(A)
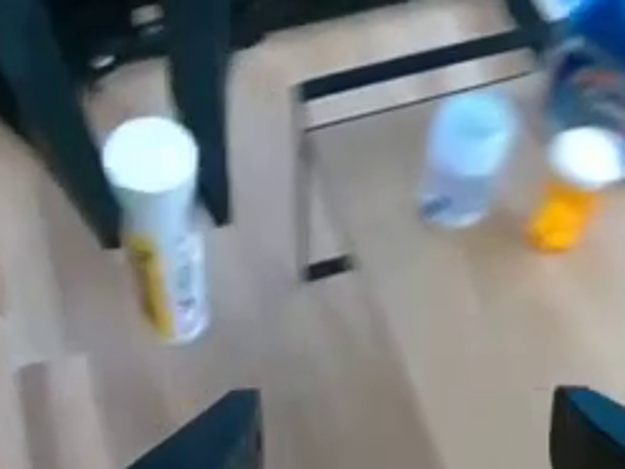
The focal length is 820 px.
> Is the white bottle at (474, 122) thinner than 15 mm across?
no
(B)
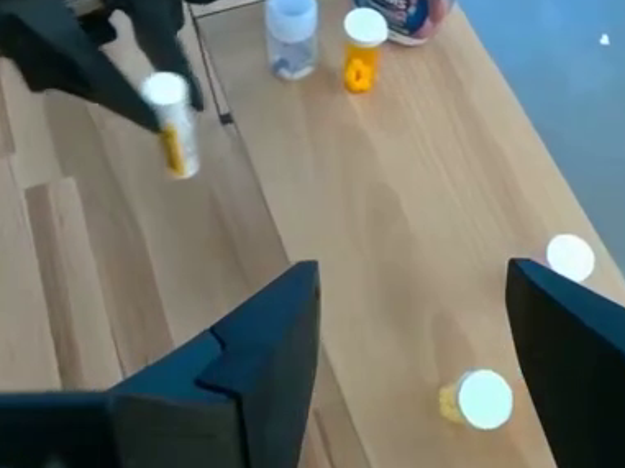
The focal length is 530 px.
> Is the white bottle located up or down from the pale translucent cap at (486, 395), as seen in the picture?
up
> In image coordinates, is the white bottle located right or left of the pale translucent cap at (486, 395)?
left
